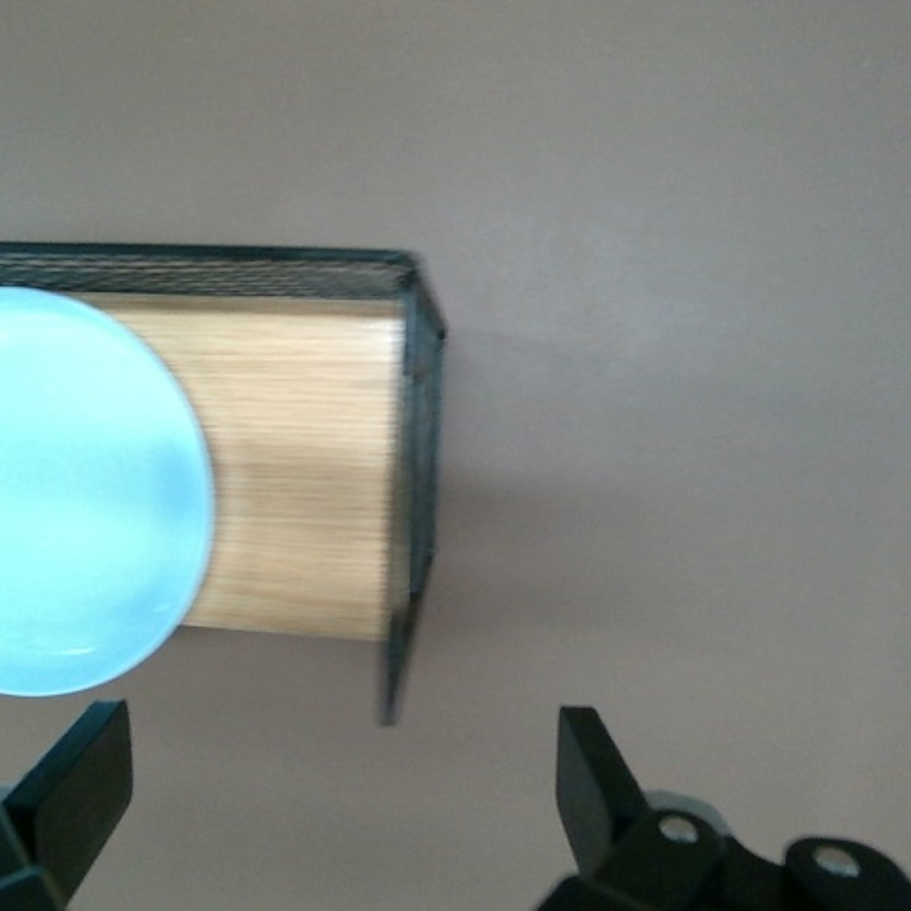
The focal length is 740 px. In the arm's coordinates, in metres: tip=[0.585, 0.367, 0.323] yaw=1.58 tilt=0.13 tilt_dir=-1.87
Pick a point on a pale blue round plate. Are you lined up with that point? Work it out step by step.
Pale blue round plate: pixel (18, 475)
Going straight down, the gripper lands at: (416, 563)
Offset right in the image ≈ -0.187 m
Offset up in the image ≈ 0.041 m
Image right, in the arm's axes = (cos(yaw), sin(yaw)) = (cos(1.58), sin(1.58)) = (-0.009, 1.000)
Image up, in the arm's axes = (-sin(yaw), cos(yaw)) = (-1.000, -0.009)
Move = offset right · image right + offset up · image up = -0.187 · (-0.009, 1.000) + 0.041 · (-1.000, -0.009) = (-0.039, -0.187) m
Target = tip + move = (0.585, 0.367) + (-0.039, -0.187) = (0.546, 0.180) m
Length of the move = √((-0.039)² + (-0.187)²) = 0.191 m
Lined up (within 0.02 m)? 0.191 ≥ 0.02, so no
